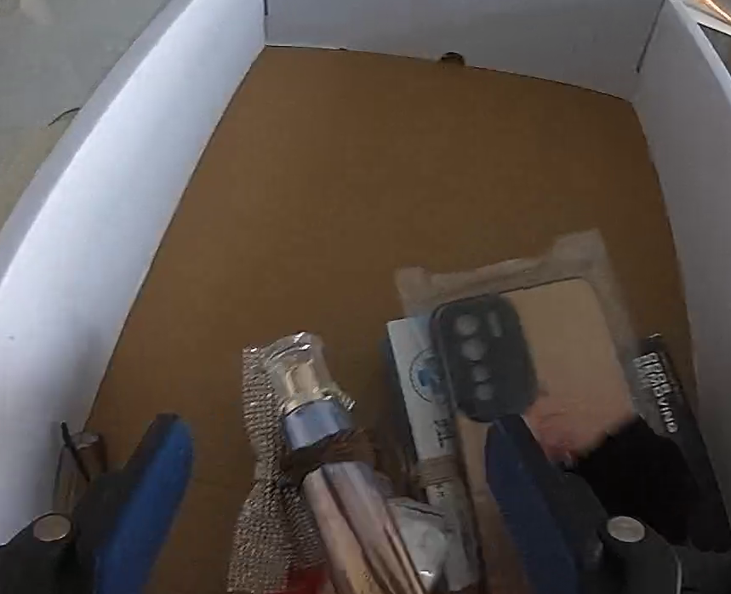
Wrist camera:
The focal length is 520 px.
Prompt: the depth at the white box at (24, 244)? Answer in a sentence.
Response: The scene depth at the white box at (24, 244) is 15.2 centimetres.

Prompt: Okay, how far behind the surface at (54, 494) does the surface at (322, 84) sit? Answer in a sentence.
Response: The depth of the surface at (322, 84) exceeds that of the surface at (54, 494) by 14.5 centimetres.

Prompt: From where this photo was taken, how far away is the surface at (245, 250)? Answer in a sentence.
Response: The depth of the surface at (245, 250) is 25.2 centimetres.

Prompt: Is the distance from the camera to the surface at (131, 186) greater than the distance to the surface at (464, 166)? Answer yes or no.
Response: no

Prompt: Estimate the camera's range to the surface at (568, 153). Answer in a sentence.
Response: From the viewpoint of this photo, the surface at (568, 153) is 29.5 centimetres away.

Prompt: Range to the surface at (199, 218)? Answer in a sentence.
Response: In camera coordinates, the surface at (199, 218) has a depth of 26.2 centimetres.

Prompt: Length of the straight line joining the surface at (568, 153) and the surface at (54, 494)? Reply in plain English.
Response: Straight-line distance, the surface at (568, 153) to the surface at (54, 494): 32.3 centimetres.

